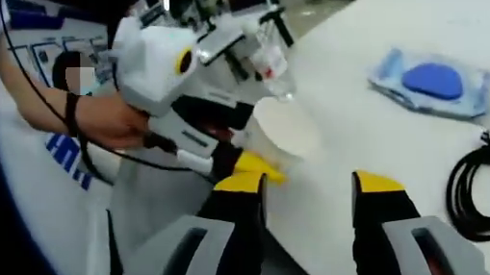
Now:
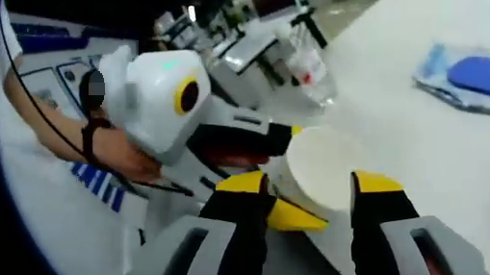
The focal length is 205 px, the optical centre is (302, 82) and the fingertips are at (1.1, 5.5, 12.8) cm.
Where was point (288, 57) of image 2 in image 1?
[252, 52]
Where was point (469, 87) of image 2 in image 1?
[422, 90]
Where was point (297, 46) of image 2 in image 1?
[263, 42]
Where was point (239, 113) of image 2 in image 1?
[213, 91]
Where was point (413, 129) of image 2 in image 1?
[364, 126]
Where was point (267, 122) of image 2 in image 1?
[235, 100]
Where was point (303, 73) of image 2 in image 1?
[266, 68]
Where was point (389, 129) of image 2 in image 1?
[342, 125]
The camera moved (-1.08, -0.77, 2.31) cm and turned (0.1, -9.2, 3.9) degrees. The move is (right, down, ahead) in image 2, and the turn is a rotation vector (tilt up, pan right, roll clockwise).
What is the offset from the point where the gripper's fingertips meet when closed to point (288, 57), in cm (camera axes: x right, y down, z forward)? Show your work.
Match in image 1: (252, 52)
Lens distortion: small
Without the rotation = (252, 52) rotated by (-0.1, 9.2, -3.9) degrees = (284, 55)
Disparity in x = 284 − 288 = -4 px, too small to triangulate
Depth ≈ 35.2 cm
Right of the camera = (x − centre x) × depth / focal length = (288 − 302) × 35.2 / 205 = -2.4 cm
Down from the camera = (y − centre y) × depth / focal length = (57 − 82) × 35.2 / 205 = -4.3 cm
From the fingertips = (right, down, depth) − fingertips = (-2.4, -4.3, 35.2) − (1.1, 5.5, 12.8) = (-3.5, -9.8, 22.4) cm
Is that point where the fingertips would close? no
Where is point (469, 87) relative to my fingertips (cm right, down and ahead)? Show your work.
Match in image 1: (422, 90)
Lens distortion: too large to triangulate
Depth ≈ 21.9 cm
Right of the camera ≈ 23.7 cm
Down from the camera ≈ 0.7 cm
From the fingertips = (right, down, depth) − fingertips = (23.7, 0.7, 21.9) − (1.1, 5.5, 12.8) = (22.6, -4.8, 9.1) cm
Is that point where the fingertips would close? no
